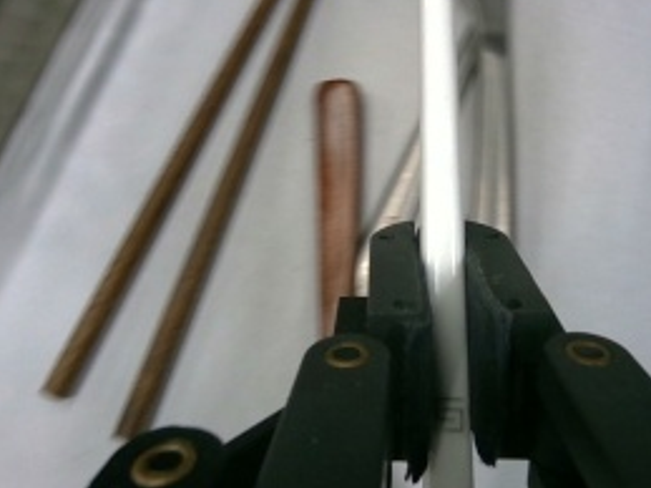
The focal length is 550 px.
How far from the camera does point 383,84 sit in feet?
0.621

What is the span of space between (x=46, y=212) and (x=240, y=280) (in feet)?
0.246

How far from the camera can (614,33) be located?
6.99 inches

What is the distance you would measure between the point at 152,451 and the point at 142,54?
0.601 feet

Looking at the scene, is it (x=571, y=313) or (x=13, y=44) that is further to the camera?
(x=13, y=44)

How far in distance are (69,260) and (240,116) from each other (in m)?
0.075

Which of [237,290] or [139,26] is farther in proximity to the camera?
[139,26]

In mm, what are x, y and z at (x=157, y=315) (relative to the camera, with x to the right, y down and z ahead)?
(-53, 23, 183)

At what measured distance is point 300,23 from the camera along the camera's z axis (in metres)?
0.200

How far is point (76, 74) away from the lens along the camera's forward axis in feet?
0.700

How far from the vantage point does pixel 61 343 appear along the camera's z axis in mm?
187

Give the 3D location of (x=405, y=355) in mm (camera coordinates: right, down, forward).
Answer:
(11, 16, 76)

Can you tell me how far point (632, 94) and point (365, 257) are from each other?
0.105m

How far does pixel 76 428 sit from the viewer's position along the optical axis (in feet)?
0.585

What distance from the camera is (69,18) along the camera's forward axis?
21.6cm

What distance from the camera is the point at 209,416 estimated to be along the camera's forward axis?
0.562 ft

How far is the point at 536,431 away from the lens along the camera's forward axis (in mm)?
72

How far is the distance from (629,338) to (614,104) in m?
0.077

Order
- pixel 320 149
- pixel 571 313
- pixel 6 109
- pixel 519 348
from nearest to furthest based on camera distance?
1. pixel 519 348
2. pixel 571 313
3. pixel 320 149
4. pixel 6 109

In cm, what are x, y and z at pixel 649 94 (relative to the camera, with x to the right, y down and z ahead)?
(10.9, -5.0, 17.0)

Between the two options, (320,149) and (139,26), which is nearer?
(320,149)

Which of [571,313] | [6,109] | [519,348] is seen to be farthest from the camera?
[6,109]

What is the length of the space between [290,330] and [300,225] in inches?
1.35
